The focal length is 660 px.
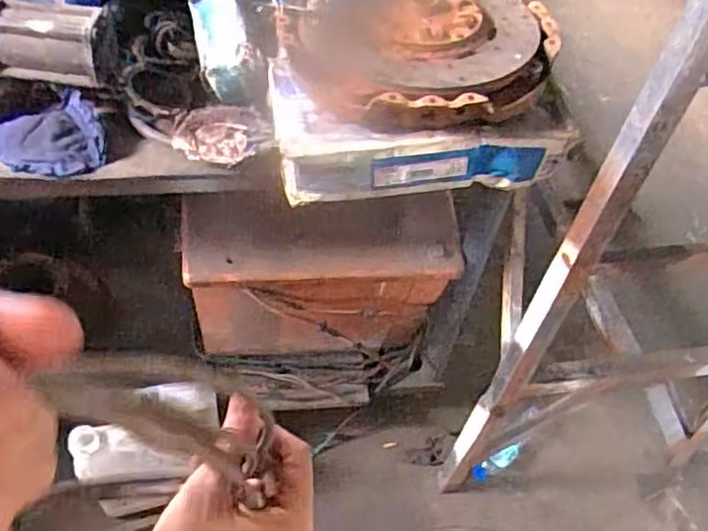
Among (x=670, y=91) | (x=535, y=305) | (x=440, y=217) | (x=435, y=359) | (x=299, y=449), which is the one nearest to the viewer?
(x=299, y=449)

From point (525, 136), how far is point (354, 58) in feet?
0.798

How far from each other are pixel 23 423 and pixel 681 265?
1.013m

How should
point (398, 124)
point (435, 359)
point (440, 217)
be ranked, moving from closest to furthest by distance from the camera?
point (398, 124)
point (440, 217)
point (435, 359)

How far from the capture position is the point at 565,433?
1632mm

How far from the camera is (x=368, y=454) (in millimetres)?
1490

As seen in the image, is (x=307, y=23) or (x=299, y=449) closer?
(x=299, y=449)

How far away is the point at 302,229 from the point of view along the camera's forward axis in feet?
3.665

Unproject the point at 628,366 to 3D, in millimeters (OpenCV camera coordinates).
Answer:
(498, 184, 1210)

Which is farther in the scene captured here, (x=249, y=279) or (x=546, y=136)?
(x=249, y=279)

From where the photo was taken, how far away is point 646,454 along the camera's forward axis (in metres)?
1.555

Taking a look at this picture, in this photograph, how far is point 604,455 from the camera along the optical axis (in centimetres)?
158.2

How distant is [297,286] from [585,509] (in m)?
0.941

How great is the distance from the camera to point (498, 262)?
1.160 metres

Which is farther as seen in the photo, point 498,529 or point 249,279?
point 498,529

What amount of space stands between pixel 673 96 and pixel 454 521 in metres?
1.108

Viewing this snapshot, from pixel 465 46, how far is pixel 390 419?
0.922 meters

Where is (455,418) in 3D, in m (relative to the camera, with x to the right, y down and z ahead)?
(0.232, 0.352, 1.507)

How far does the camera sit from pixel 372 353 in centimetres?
144.0

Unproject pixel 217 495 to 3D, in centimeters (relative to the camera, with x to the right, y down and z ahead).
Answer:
(-7.8, 13.1, 36.7)

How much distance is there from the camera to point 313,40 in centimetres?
90.6

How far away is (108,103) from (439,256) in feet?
1.917

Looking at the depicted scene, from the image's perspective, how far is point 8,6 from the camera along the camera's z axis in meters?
0.860
